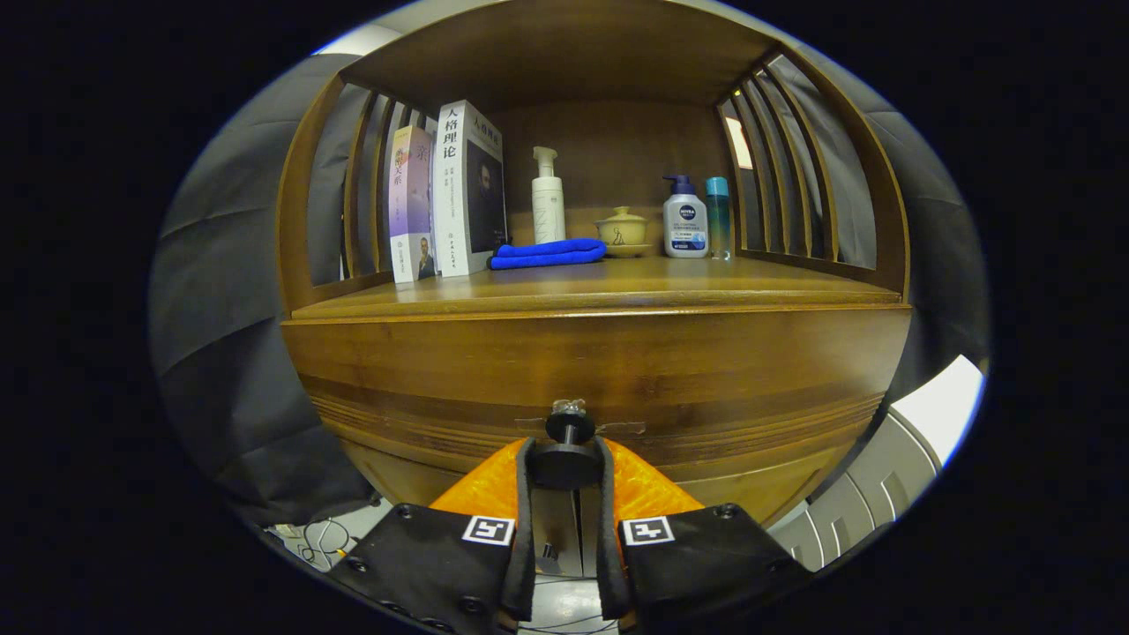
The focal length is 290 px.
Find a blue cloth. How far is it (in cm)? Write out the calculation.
Position in the image: (582, 250)
Edge pixels: (491, 257), (606, 248)
Apparent span = sqrt((606 - 491)^2 + (257 - 248)^2) = 115 px
True span ≈ 13.5 cm
Distance = focal length * true span / apparent span = 290 * 13.5 / 115 = 34.0 cm
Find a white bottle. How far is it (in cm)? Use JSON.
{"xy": [684, 208], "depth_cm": 34.3}
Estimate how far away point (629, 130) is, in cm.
38.9
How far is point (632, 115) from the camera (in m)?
0.375
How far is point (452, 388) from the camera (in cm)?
15.8
